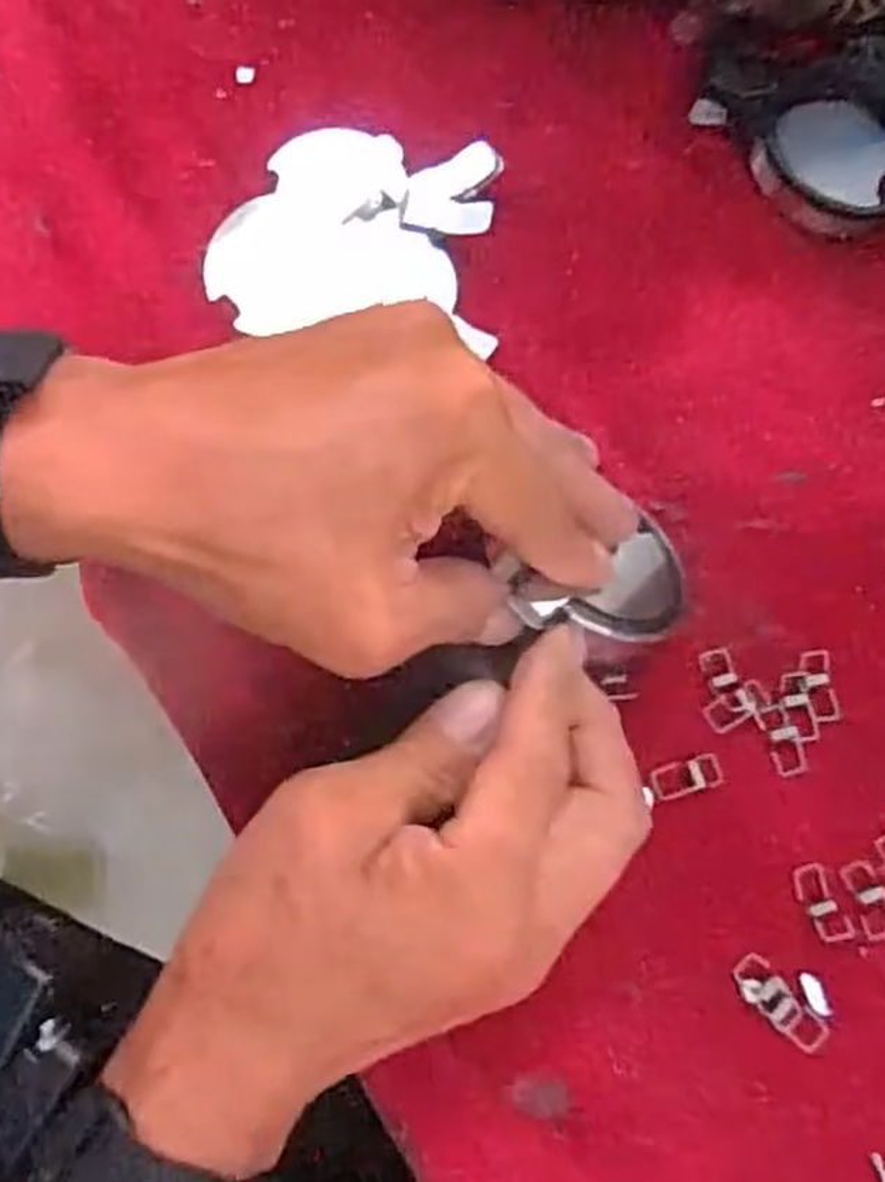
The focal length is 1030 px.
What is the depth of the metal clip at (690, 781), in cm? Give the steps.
Endpoints: (647, 787), (720, 765)
Actual span ≈ 2.5 cm
Span in the image = √((720 - 647)² + (787 - 765)²) = 76 px
Depth = focal length × actual span / span in the image = 1030 × 2.5 / 76 = 33.9 cm
